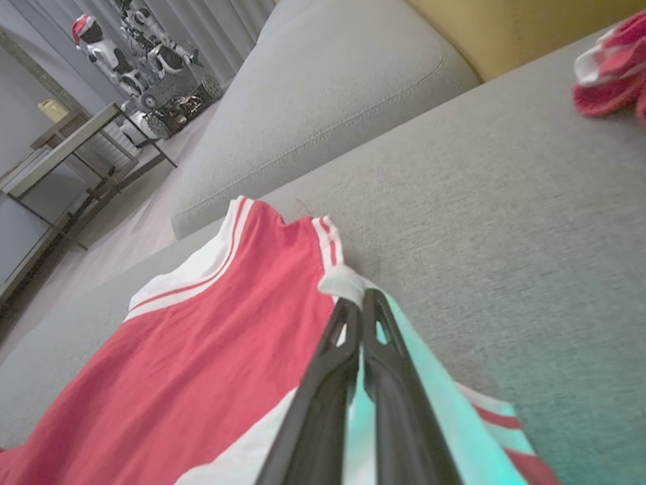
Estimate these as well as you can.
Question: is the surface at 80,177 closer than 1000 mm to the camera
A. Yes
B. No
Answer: B. No

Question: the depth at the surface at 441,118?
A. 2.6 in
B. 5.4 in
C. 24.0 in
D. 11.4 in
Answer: D. 11.4 in

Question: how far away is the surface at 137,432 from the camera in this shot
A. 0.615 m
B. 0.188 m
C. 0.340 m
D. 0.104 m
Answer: B. 0.188 m

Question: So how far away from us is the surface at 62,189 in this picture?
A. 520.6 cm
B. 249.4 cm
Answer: B. 249.4 cm

